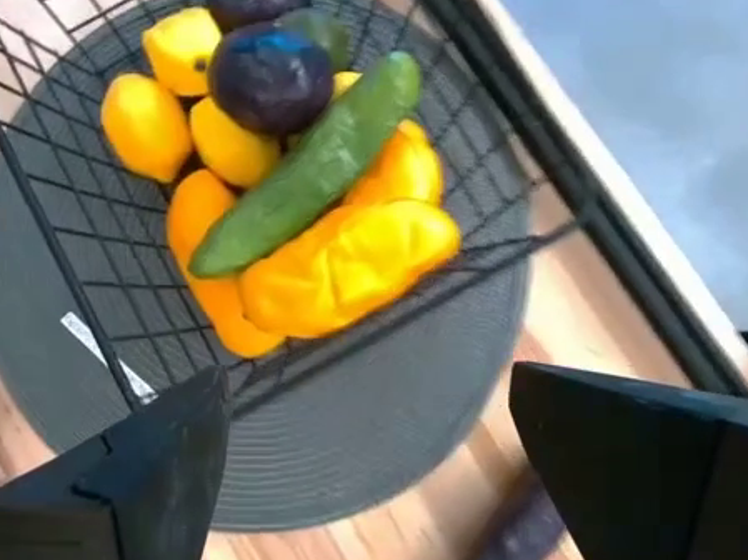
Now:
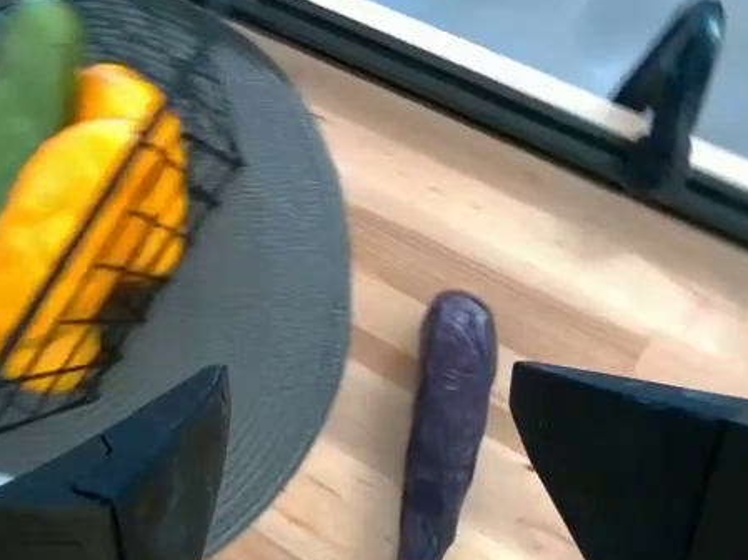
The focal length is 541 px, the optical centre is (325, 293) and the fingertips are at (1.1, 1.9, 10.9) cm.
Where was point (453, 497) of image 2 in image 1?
out of view
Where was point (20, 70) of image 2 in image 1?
[365, 112]
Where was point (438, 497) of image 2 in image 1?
out of view
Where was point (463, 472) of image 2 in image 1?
out of view
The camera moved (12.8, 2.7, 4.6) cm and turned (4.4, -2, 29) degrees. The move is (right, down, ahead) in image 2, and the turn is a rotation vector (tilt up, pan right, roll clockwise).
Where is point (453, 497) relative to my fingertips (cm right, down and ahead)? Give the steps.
In image 1: out of view, so can't triangulate
Depth by eye ≈ 24.6 cm
Right of the camera = (x − centre x) × depth ÷ focal length = (453 − 325) × 24.6 ÷ 541 = 5.8 cm
Down from the camera = (y − centre y) × depth ÷ focal length = (497 − 293) × 24.6 ÷ 541 = 9.3 cm
From the fingertips = (right, down, depth) − fingertips = (5.8, 9.3, 24.6) − (1.1, 1.9, 10.9) = (4.7, 7.4, 13.7) cm
Between the fingers? no
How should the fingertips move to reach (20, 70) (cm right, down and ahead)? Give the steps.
In image 1: (365, 112)
Lens distortion: small
With the camera's turn undone = (365, 112) rotated by (-4.4, 2, -29) degrees = (301, 154)
Parallax in x = 301 − 20 = 281 px
Pixels from centre = 301 − 325 = -24 px
Depth = (focal length × move right − pixels from centre × move ahead) ÷ parallax = (541 × 12.8 − (-24) × 4.6) ÷ 281 = (6924.8 − (-110.4)) ÷ 281 = 7035.2 ÷ 281 = 25.0 cm
Right of the camera ≈ -14.3 cm
Down from the camera ≈ -10.4 cm
From the fingertips = (right, down, depth) − fingertips = (-14.3, -10.4, 25.0) − (1.1, 1.9, 10.9) = (-15.4, -12.3, 14.1) cm
Between the fingers? no
